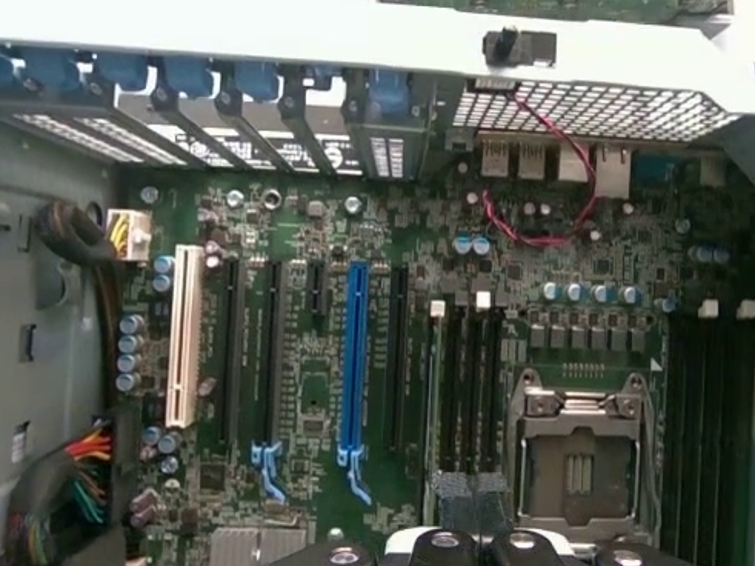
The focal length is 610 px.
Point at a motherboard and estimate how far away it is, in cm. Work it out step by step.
Position in the image: (354, 365)
Opposite edges: (124, 396), (666, 360)
Apparent span = √((666 − 124)² + (396 − 360)²) = 543 px
True span ≈ 27.6 cm
Distance from the camera = focal length × true span ÷ apparent span = 610 × 27.6 ÷ 543 = 31.0 cm
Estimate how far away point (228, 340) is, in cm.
29.4
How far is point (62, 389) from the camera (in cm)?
26.3
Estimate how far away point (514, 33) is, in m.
0.155
